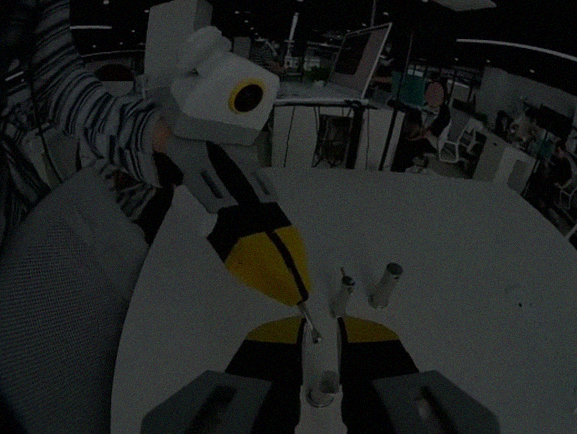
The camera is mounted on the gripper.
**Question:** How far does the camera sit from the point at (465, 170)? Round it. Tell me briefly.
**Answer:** Close to 2.9 metres.

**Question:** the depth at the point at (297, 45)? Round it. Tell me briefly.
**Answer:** 3.7 metres.

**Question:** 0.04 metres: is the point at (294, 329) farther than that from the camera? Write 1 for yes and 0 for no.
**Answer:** 1

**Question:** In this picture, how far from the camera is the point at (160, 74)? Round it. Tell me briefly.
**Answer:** The point at (160, 74) sits about 2.9 metres away.

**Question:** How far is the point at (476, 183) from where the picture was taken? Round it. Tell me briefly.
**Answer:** 0.6 metres, roughly.

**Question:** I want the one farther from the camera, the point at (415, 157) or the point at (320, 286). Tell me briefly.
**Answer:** Probably the point at (415, 157).

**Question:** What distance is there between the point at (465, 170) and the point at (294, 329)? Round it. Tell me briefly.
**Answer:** Around 4.0 metres.

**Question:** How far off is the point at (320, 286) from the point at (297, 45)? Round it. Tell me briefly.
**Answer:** Best guess: 4.9 metres.

